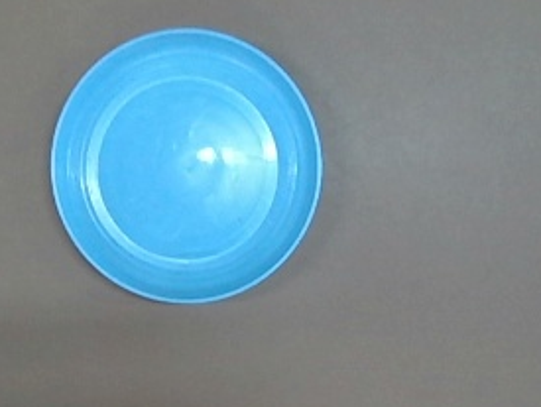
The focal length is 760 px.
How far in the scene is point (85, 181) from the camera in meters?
0.571

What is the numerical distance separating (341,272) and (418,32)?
186 mm

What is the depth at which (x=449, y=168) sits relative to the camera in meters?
0.595

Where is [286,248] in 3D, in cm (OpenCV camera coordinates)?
(1.1, 3.4, 56.8)

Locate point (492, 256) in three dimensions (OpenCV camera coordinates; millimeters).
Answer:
(169, 42, 595)

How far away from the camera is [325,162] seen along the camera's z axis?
59.1 cm

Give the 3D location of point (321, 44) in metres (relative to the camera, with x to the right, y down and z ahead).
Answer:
(0.037, -0.116, 0.592)

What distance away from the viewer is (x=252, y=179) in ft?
1.910

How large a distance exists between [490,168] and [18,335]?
0.385 metres

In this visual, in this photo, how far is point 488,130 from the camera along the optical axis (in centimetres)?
59.6

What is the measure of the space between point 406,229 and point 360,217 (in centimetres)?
3.6

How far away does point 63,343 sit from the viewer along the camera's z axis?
1.897 ft

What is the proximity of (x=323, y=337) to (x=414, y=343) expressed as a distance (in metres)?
0.070

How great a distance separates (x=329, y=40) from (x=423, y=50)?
7.0 centimetres

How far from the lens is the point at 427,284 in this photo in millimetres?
592

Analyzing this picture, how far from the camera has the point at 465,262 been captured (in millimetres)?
594

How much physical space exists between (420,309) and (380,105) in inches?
6.23

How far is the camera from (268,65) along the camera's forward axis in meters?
0.575
